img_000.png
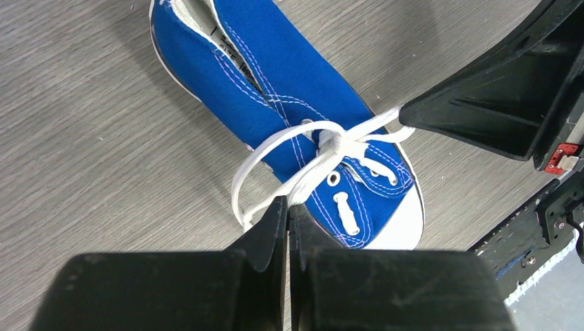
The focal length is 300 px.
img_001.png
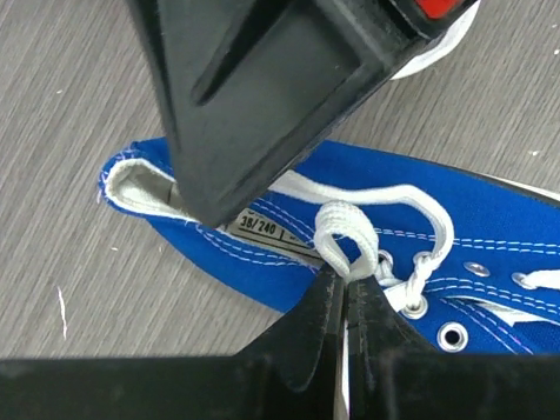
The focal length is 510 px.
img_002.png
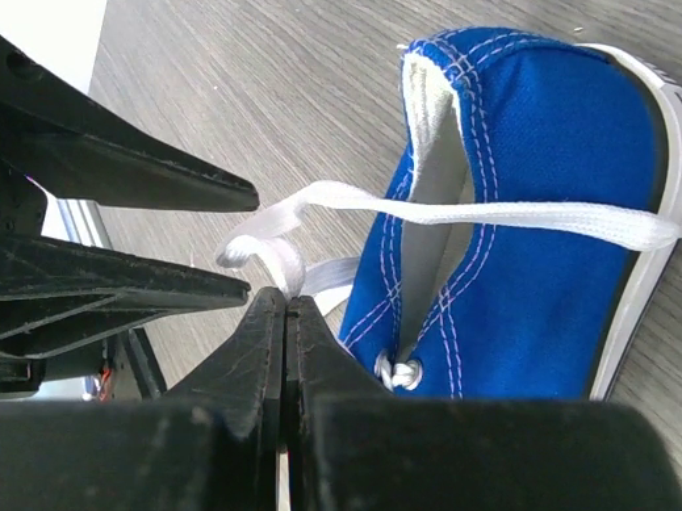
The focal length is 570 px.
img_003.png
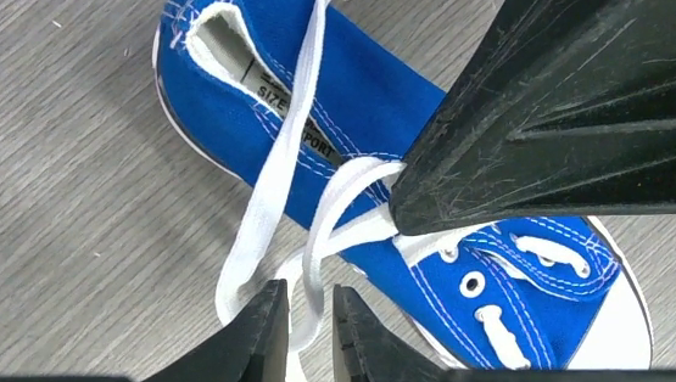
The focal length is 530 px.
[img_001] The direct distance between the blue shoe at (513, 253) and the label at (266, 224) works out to 0.091 m.
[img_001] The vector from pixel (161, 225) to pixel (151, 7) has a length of 0.102 m.
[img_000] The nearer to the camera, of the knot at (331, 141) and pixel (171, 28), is pixel (171, 28).
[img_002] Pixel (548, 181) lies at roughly 0.140 m from the camera.
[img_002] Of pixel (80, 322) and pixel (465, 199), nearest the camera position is pixel (465, 199).
